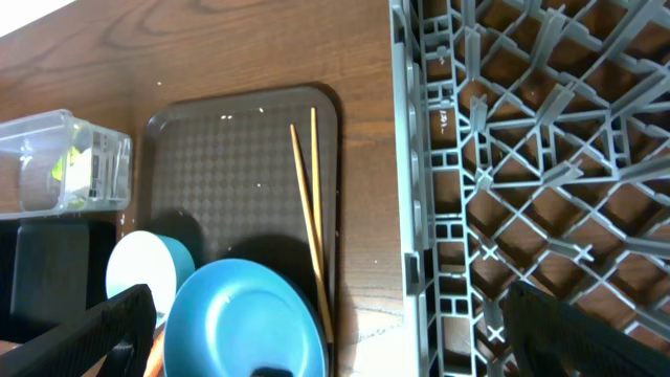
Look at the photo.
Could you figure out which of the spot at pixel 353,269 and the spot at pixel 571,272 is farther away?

The spot at pixel 353,269.

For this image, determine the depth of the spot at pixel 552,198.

29.2 cm.

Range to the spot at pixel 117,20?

55.0 cm.

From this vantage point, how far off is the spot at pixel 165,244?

40.7 cm.

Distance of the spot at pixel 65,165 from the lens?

41.4 cm.

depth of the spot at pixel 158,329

42.4 cm.

